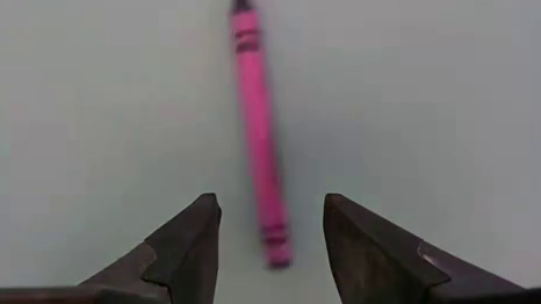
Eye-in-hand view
Break down the path from the hand to the pink crayon at column 257, row 122 into its three gripper-frame parts. Give it in centimeters. Roughly is fine. Answer in a sentence. -> The arm brings its fingertips to the pink crayon at column 257, row 122 by translating the gripper 0 centimeters left, 3 centimeters up and 0 centimeters forward.
